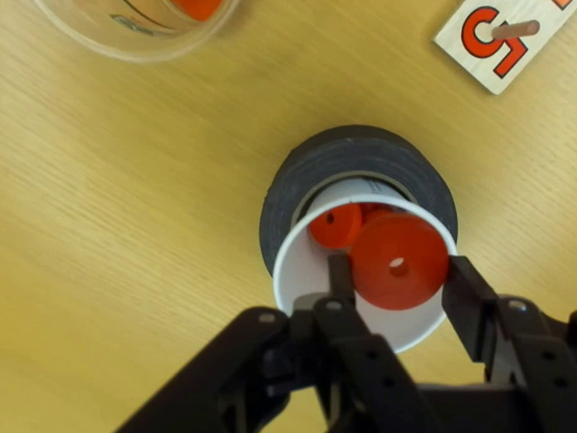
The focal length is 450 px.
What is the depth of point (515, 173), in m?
0.31
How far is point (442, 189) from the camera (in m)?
0.26
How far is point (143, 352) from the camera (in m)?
0.37
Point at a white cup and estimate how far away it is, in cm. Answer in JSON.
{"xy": [300, 273], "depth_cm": 24.7}
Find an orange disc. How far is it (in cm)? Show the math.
Pixel: (398, 253)
Edge pixels: (392, 212), (407, 308)
Size in pixels = sqrt((407 - 392)^2 + (308 - 212)^2) = 97 px
True size ≈ 3.7 cm
Distance from the camera = focal length * true size / size in pixels = 450 * 3.7 / 97 = 17.2 cm
